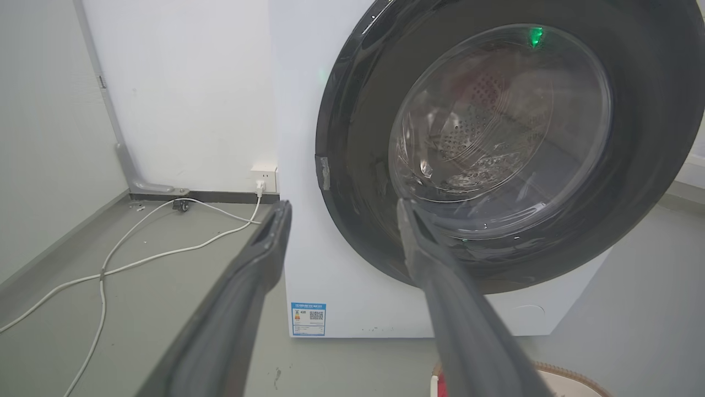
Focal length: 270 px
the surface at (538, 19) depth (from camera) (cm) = 29
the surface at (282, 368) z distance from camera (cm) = 57
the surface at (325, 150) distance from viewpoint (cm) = 35
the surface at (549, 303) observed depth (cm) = 57
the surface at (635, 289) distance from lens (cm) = 78
